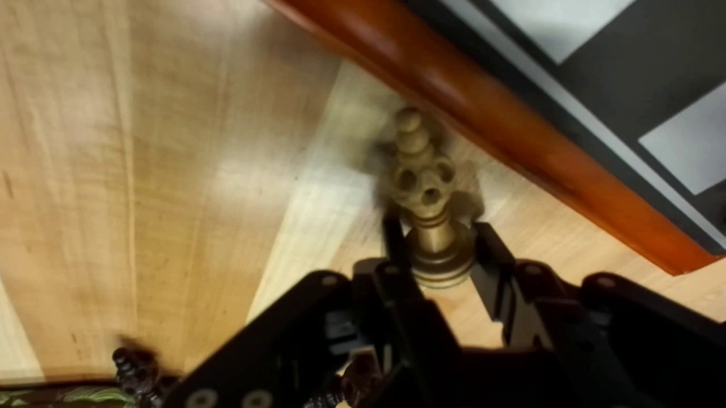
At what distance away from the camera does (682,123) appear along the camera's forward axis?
0.358ft

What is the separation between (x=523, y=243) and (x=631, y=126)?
7.9cm

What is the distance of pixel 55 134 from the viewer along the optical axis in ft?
0.414

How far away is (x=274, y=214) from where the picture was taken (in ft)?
0.520

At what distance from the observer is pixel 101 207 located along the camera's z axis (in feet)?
0.495

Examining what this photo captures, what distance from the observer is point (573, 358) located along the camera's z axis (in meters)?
0.082

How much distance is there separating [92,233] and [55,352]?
0.122 metres

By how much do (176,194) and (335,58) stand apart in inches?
3.06

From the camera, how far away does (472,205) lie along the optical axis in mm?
158

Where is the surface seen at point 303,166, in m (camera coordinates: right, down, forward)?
(-0.021, -0.013, 0.142)

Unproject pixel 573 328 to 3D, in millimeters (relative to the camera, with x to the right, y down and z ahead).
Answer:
(46, 28, 92)

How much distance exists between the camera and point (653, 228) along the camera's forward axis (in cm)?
14.9

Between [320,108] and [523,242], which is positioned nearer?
[320,108]

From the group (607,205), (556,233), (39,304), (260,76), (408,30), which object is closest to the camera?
(408,30)

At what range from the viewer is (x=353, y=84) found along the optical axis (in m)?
0.119

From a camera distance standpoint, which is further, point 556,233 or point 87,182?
point 556,233

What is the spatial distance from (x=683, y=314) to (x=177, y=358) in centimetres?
25.1
